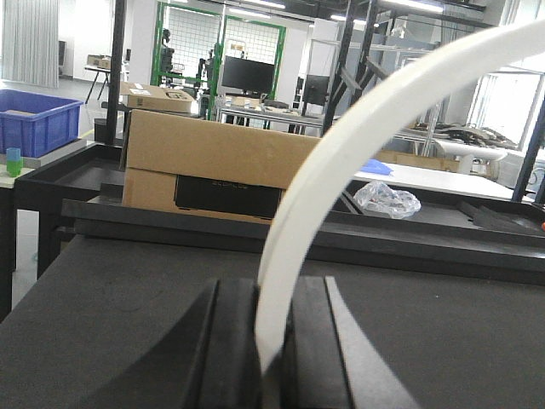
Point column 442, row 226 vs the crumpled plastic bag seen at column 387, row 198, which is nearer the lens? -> point column 442, row 226
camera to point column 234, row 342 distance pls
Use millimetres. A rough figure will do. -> ~82 mm
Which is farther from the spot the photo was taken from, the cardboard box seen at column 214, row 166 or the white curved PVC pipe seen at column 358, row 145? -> the cardboard box
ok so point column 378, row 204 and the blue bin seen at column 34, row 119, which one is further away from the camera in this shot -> point column 378, row 204
